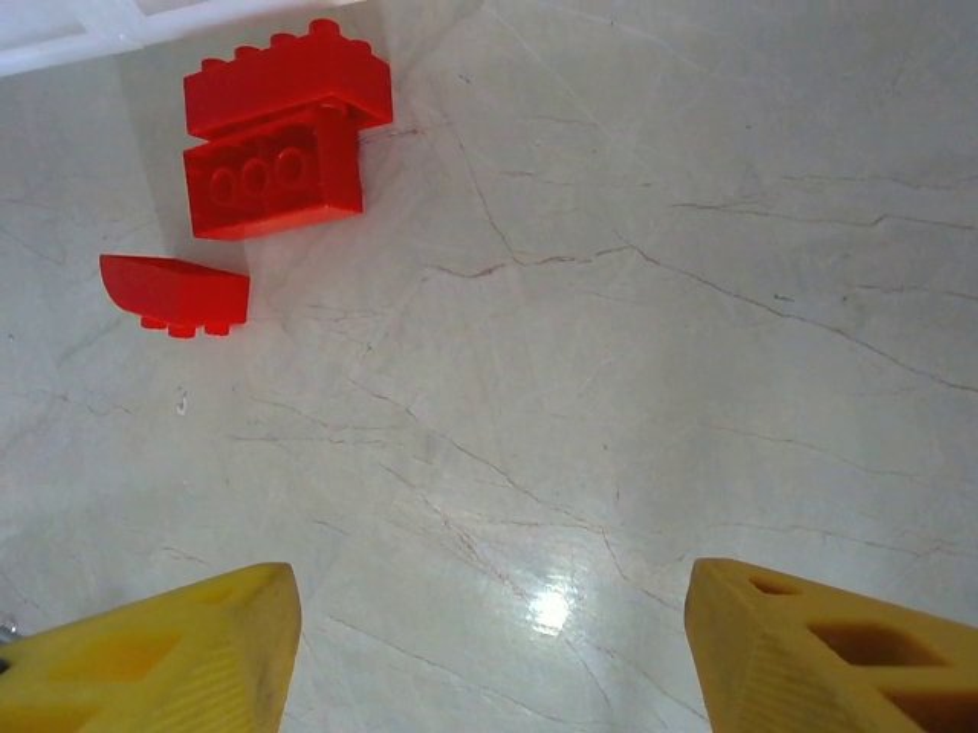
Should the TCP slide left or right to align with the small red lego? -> left
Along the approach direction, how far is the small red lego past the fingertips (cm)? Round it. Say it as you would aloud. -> fourteen centimetres
